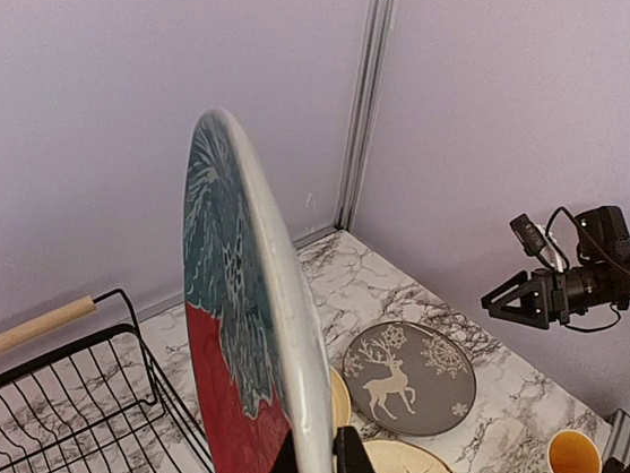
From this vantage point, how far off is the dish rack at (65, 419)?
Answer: Approx. 421 mm.
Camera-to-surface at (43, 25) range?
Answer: Approx. 315 mm.
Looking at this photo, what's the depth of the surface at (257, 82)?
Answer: Approx. 565 mm.
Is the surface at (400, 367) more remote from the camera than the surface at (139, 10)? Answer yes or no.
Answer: Yes.
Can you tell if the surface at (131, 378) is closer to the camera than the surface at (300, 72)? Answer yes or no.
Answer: Yes.
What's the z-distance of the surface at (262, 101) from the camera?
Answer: Approx. 593 mm.
